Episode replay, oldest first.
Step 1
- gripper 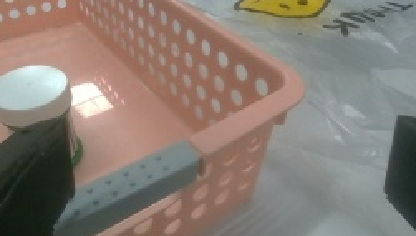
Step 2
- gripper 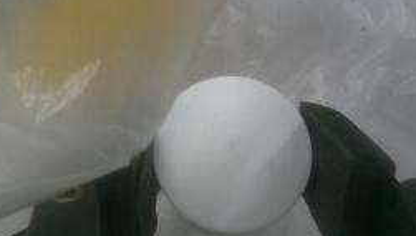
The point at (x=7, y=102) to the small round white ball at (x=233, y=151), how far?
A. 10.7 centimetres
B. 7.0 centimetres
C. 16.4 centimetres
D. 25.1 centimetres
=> A
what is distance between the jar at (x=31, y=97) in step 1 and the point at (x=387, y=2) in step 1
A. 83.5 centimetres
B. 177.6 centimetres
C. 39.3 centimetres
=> C
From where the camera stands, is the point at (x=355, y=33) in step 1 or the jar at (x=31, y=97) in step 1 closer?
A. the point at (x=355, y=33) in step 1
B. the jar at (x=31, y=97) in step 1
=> B
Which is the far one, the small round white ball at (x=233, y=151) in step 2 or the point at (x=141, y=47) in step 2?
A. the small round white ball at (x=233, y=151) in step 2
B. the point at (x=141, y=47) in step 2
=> B
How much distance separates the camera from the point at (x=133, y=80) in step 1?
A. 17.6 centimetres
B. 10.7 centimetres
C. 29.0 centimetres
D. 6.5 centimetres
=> C
